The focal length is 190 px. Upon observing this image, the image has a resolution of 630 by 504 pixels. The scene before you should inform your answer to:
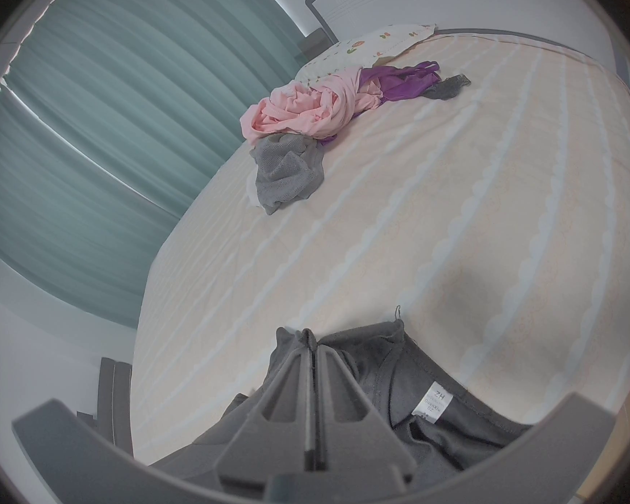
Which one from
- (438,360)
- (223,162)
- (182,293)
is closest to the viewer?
(438,360)

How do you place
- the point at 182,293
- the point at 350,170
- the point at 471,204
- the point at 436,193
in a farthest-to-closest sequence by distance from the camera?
the point at 182,293
the point at 350,170
the point at 436,193
the point at 471,204

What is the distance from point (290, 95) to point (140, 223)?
1.62 m

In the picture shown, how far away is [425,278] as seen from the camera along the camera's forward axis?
0.515 feet

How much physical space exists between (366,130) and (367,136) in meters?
0.03

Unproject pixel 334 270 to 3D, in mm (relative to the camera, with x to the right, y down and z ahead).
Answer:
(23, 22, 216)

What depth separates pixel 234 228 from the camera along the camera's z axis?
426mm

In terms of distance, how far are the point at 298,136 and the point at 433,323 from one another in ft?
1.10

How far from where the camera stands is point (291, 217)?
31.0cm

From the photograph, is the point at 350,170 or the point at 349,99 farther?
the point at 349,99

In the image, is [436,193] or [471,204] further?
[436,193]

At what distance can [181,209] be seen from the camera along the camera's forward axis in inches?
50.65

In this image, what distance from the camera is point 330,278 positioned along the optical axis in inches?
8.43

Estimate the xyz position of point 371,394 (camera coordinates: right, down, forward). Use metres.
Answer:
(0.046, 0.112, 0.123)

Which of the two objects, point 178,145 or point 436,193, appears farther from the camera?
point 178,145

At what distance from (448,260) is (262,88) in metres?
1.58

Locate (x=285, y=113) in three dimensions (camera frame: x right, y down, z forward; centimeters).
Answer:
(-5.3, -25.5, 29.6)

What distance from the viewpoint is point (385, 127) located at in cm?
28.5

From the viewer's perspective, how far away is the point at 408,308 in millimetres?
154

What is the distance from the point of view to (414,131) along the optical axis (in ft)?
0.80

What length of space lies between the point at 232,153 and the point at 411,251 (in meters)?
1.50

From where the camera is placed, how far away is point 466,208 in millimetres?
158

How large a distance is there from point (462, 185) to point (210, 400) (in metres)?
0.46
